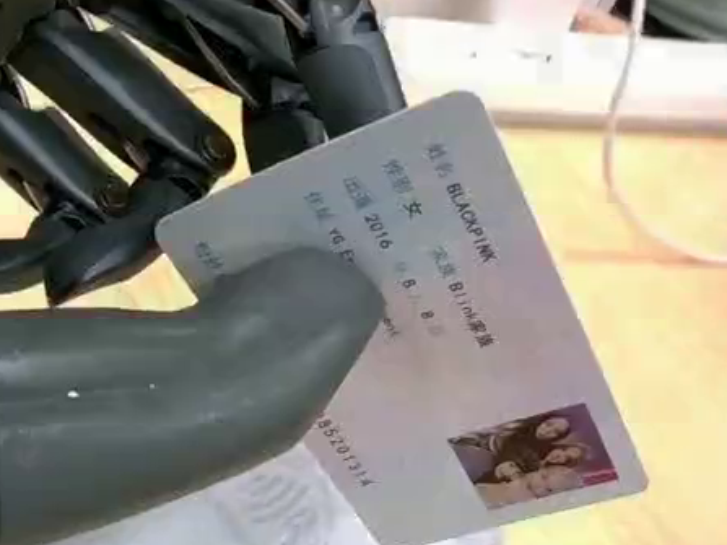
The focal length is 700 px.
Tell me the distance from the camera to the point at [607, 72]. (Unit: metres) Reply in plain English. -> The depth is 0.364 m.
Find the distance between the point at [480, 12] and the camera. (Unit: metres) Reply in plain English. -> Roughly 0.372 m from the viewpoint.
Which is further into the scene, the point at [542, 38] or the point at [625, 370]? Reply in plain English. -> The point at [542, 38], it's more distant.
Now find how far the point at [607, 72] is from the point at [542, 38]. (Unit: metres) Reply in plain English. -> ~0.038 m
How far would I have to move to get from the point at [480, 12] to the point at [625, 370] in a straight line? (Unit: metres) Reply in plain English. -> Estimated: 0.209 m.
